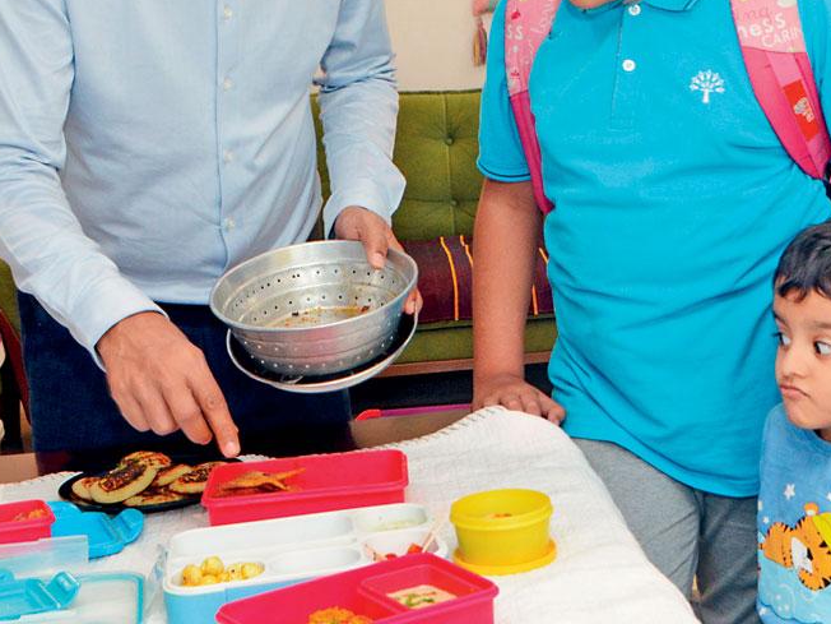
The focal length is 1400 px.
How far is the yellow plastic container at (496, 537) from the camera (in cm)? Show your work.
Edges: (449, 515), (553, 515)
Actual size ~ 8.8 cm
Apparent size = 553 - 449 = 104 px
Depth = focal length * actual size / apparent size = 1400 * 8.8 / 104 = 118.5 cm
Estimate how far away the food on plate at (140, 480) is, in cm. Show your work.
Edges: (66, 482), (206, 487)
Actual size ~ 14.0 cm
Apparent size = sqrt((206 - 66)**2 + (487 - 482)**2) = 140 px
Depth = focal length * actual size / apparent size = 1400 * 14.0 / 140 = 140.0 cm
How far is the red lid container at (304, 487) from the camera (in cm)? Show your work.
Edges: (202, 496), (408, 474)
Actual size ~ 19.7 cm
Apparent size = sqrt((408 - 202)**2 + (496 - 474)**2) = 207 px
Depth = focal length * actual size / apparent size = 1400 * 19.7 / 207 = 133.2 cm
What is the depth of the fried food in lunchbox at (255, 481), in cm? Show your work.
Edges: (221, 484), (294, 480)
Actual size ~ 7.0 cm
Apparent size = sqrt((294 - 221)**2 + (484 - 480)**2) = 73 px
Depth = focal length * actual size / apparent size = 1400 * 7.0 / 73 = 134.2 cm
